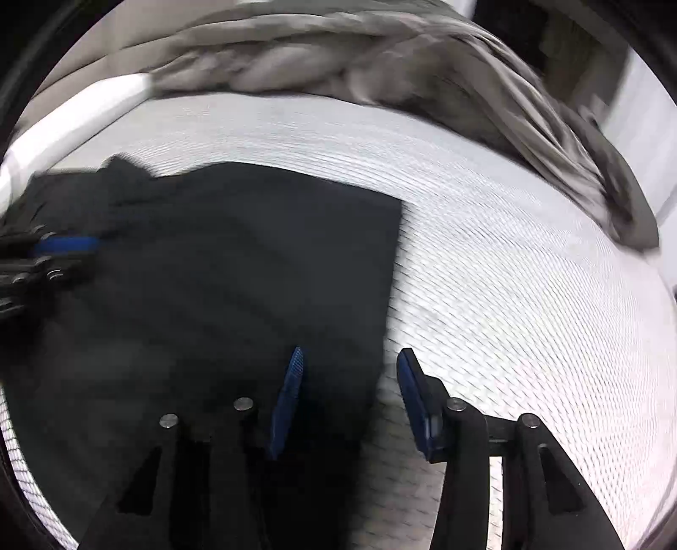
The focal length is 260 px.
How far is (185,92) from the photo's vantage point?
50.9 centimetres

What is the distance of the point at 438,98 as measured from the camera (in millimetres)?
491

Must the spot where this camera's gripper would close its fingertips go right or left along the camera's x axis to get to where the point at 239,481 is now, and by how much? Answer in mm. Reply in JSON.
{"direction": "left", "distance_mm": 25}

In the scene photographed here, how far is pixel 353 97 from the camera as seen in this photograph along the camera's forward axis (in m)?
0.54

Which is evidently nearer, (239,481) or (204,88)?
(239,481)

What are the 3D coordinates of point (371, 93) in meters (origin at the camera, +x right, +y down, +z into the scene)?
(0.070, -0.505, 0.534)

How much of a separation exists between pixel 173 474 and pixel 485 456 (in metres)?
0.08

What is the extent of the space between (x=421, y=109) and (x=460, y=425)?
0.72 metres

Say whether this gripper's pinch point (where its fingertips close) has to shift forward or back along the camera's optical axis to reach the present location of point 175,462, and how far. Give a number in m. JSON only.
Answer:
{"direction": "back", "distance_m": 0.084}

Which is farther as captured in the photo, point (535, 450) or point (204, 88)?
point (204, 88)

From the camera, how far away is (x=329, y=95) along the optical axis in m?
0.54

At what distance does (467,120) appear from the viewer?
50.0 cm

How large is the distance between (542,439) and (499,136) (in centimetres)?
70.3

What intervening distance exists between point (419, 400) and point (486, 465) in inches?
1.39

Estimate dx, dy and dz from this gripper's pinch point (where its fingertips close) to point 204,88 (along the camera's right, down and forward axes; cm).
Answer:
(-41.4, -62.3, 37.8)

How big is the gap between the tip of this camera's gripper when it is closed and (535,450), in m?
0.10

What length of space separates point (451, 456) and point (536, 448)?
0.087 feet

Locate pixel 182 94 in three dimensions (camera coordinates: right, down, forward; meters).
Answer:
(-0.495, -0.590, 0.504)

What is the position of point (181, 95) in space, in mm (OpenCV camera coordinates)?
(-486, -571, 494)

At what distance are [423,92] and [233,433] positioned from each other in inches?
28.50

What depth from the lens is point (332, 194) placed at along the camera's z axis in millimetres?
217

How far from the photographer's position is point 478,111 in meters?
0.46

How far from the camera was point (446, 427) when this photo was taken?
0.218ft

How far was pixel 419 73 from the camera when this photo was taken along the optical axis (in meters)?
0.45
